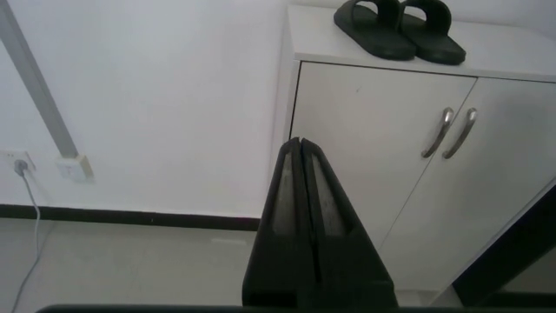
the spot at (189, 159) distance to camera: 74.5 centimeters
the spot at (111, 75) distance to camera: 60.0 centimeters
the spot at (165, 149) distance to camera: 72.3 centimeters
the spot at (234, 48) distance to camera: 57.4 centimeters
